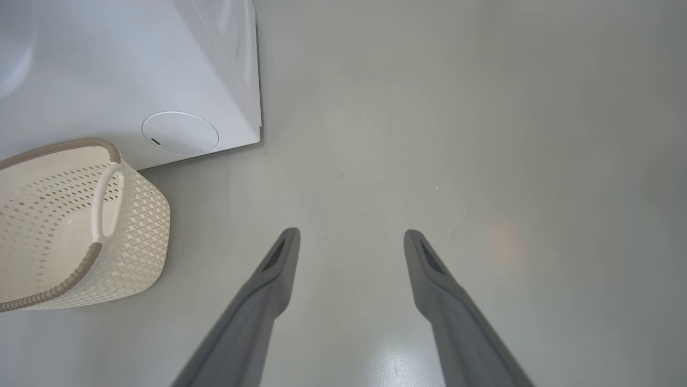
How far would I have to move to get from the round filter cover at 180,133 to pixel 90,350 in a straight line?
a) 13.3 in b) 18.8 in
a) 13.3 in
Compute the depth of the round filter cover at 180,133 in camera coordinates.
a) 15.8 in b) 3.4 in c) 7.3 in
a) 15.8 in
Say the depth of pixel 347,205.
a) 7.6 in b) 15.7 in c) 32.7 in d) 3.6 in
b) 15.7 in
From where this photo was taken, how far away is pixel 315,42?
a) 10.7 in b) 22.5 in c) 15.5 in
b) 22.5 in
